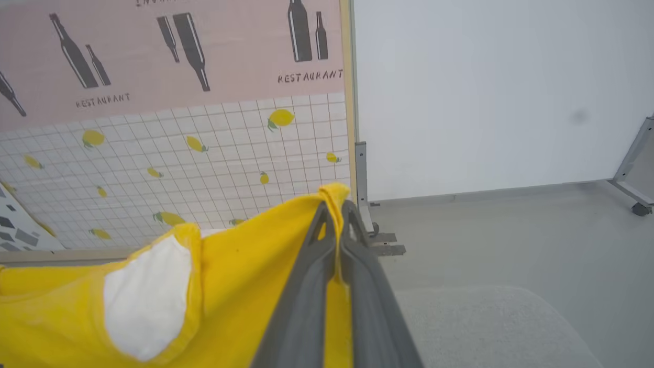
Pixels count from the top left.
From the viewpoint of this photo, the point at (503, 182) is 1.060 m away.
The point at (601, 224) appears at a camera distance of 0.913 m.
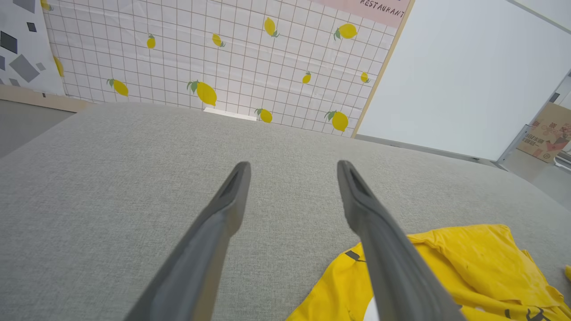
From the viewpoint of this photo, the garment at (468, 263) is 0.222 m away.
The white board at (468, 76) appears at a camera distance of 1.078 m.
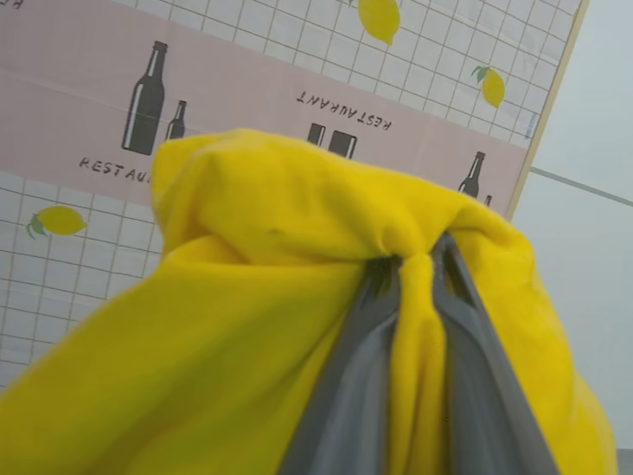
From the viewpoint of this photo, the lemon-print wall at (20, 48) is 0.682 m away.
The point at (336, 140) appears at a camera distance of 0.751 m.
